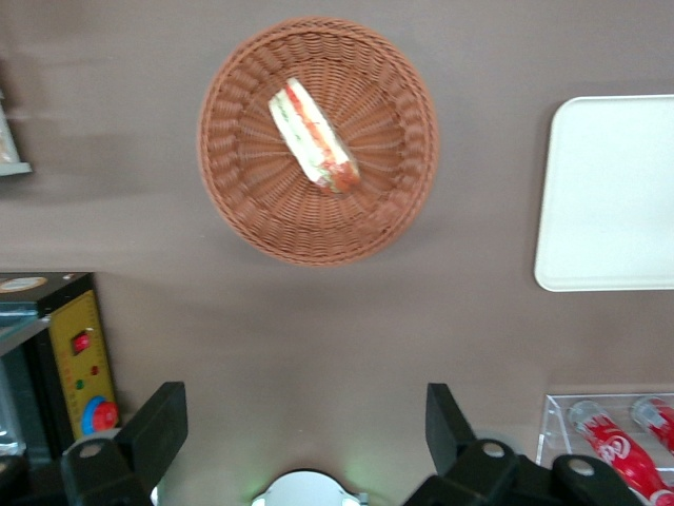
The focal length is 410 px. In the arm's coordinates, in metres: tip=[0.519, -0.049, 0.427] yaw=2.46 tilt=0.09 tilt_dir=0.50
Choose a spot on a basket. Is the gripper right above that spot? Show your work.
Basket: pixel (369, 90)
Going straight down, the gripper lands at: (339, 220)
Offset right in the picture ≈ 0.040 m
Offset up in the picture ≈ 0.168 m
Picture right, in the arm's axes = (cos(yaw), sin(yaw)) = (cos(2.46), sin(2.46)) = (-0.777, 0.630)
Picture up, in the arm's axes = (-sin(yaw), cos(yaw)) = (-0.630, -0.777)
Move = offset right * picture right + offset up * picture up = 0.040 * (-0.777, 0.630) + 0.168 * (-0.630, -0.777) = (-0.137, -0.105) m
New position = tip + move = (0.519, -0.049) + (-0.137, -0.105) = (0.382, -0.154) m
Distance to move = sqrt((-0.137)^2 + (-0.105)^2) = 0.173 m
Lined up (within 0.02 m)? 0.173 >= 0.02, so no
